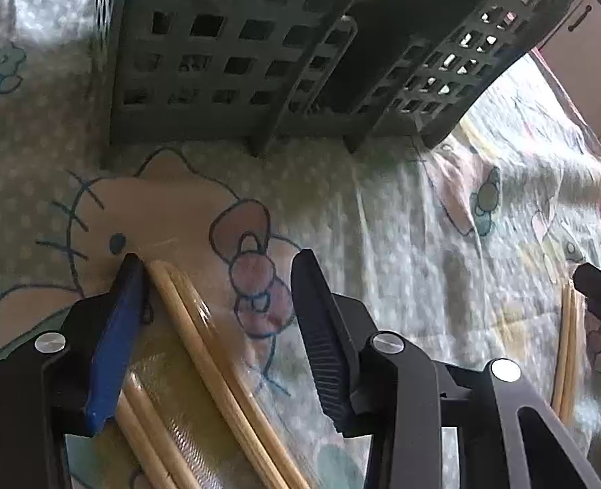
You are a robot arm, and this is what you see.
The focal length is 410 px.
Prompt: Say the depth of the spot at <217, 400>. (Unit: mm) A rough figure will do. Number only.
Response: 109

Prompt: Please give distance of the spot at <99, 56> from the spot at <187, 38>. (Unit: mm) A rough figure will do. Number only.
Response: 47

Prompt: How far away from the viewer does the spot at <187, 38> sit (mm)? A rough figure will do. Number only.
Response: 93

Prompt: Does the camera see the spot at <481, 118> at a greater distance than the spot at <314, 126>? Answer yes or no.
Response: yes

Prompt: From this vantage point, how far off is the spot at <99, 56> (mm)? A rough figure will do. Number only.
Response: 116

Prompt: From the camera, how far is the spot at <516, 276> (mm)? A rough figure will do. Number only.
Response: 205

